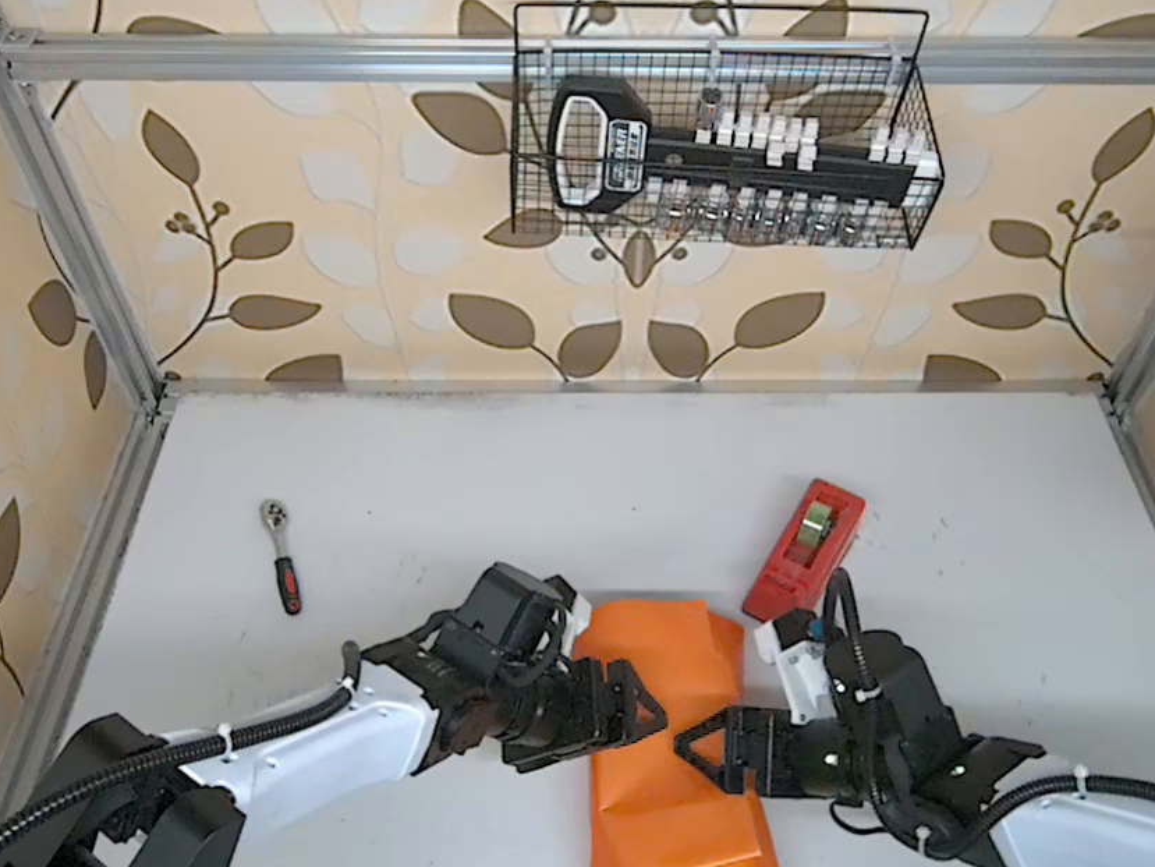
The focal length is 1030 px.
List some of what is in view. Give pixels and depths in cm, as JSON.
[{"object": "small red-handled ratchet wrench", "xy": [273, 513], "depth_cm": 109.7}, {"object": "black socket set holder", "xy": [605, 154], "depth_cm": 85.7}]
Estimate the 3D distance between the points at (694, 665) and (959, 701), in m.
0.271
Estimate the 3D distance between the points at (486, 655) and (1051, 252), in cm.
80.5
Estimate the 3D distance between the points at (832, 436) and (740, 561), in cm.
24.0
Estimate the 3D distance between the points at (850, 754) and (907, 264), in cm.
60.1
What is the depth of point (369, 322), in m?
1.191
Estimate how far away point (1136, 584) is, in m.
1.056
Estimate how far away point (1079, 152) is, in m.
1.024
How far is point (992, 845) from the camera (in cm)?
63.1
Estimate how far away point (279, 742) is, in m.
0.532
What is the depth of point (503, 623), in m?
0.705
